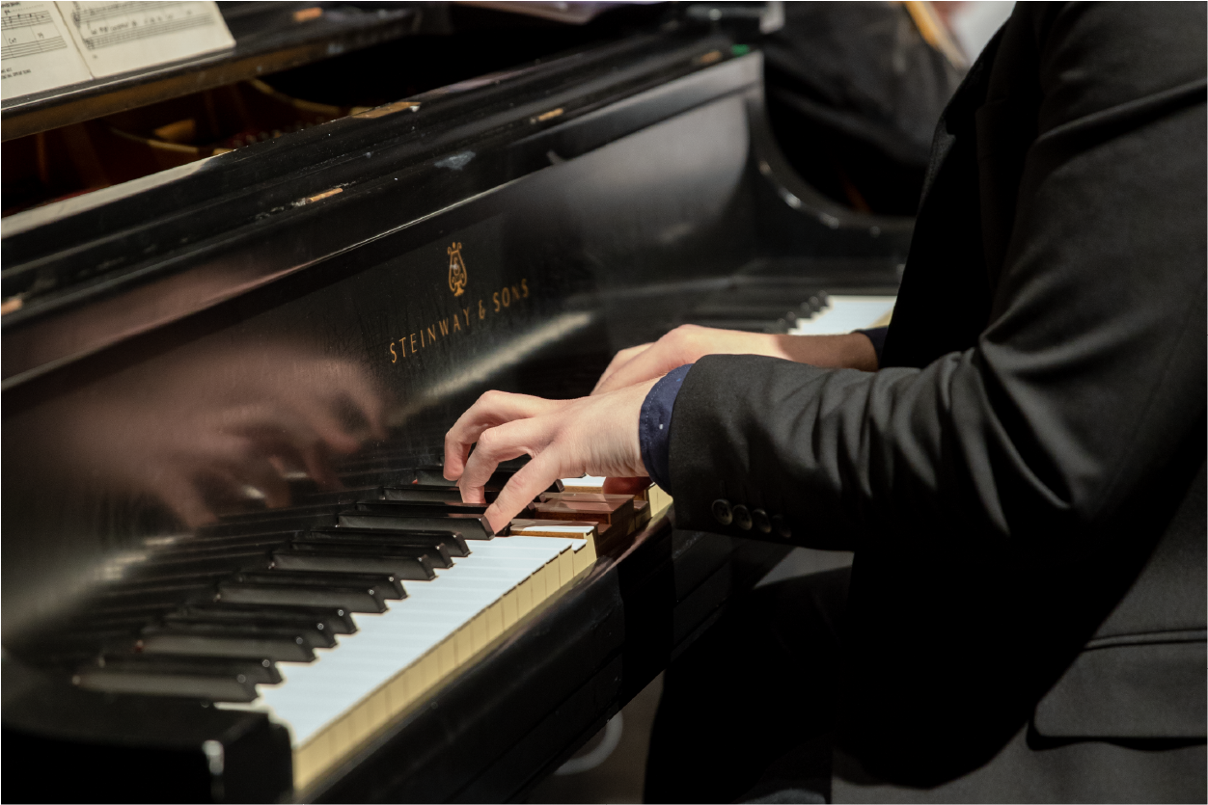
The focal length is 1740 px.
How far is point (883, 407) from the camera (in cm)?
89.0
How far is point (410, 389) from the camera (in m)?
1.129
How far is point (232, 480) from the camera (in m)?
0.997
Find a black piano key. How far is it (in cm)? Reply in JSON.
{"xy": [190, 665], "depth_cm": 87.7}
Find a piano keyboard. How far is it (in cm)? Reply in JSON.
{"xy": [370, 589], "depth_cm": 95.0}
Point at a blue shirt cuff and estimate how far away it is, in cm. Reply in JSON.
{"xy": [660, 426], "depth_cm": 95.9}
